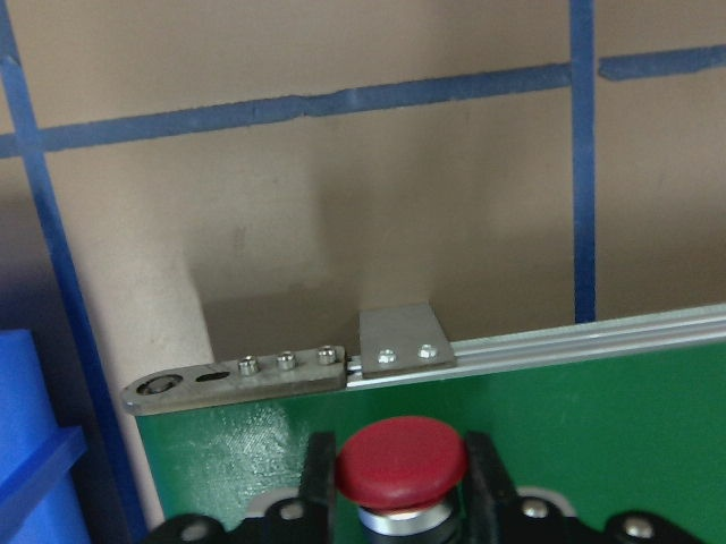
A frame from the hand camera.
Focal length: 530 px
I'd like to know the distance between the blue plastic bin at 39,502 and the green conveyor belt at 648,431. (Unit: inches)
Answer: 9.7
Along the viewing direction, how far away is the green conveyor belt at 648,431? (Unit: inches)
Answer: 7.5
